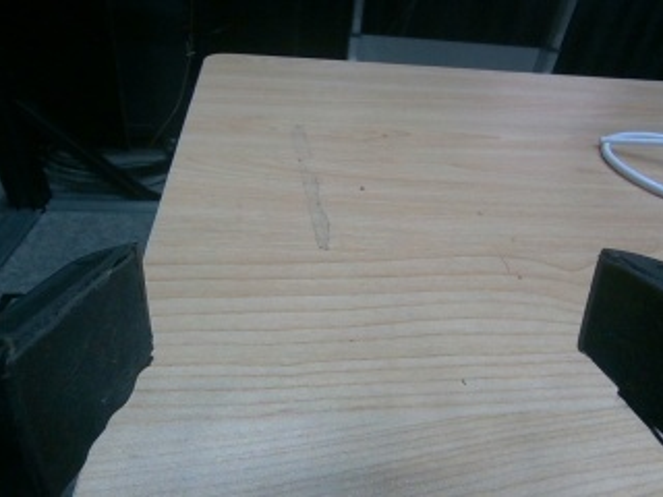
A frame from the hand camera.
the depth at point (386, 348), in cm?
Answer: Its depth is about 16.7 cm.
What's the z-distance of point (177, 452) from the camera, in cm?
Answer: I'd estimate 12.8 cm.
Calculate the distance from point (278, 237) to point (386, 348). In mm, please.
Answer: I'd say 80 mm.
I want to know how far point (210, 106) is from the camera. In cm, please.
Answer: It's 34.5 cm away.
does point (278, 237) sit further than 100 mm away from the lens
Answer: Yep.
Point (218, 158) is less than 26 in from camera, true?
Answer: Yep.
